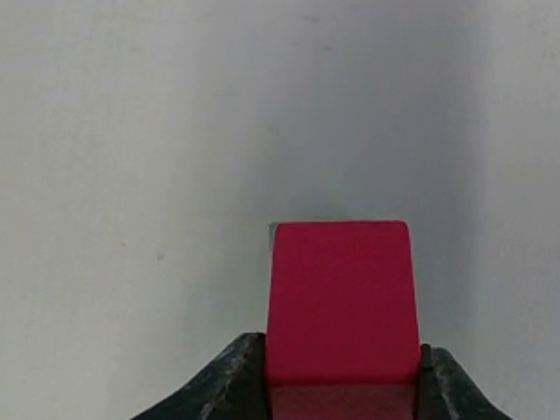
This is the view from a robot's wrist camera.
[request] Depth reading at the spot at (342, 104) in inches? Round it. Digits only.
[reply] 11
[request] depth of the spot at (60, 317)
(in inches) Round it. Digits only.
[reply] 11
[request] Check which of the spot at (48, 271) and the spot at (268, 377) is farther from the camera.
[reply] spot at (48, 271)
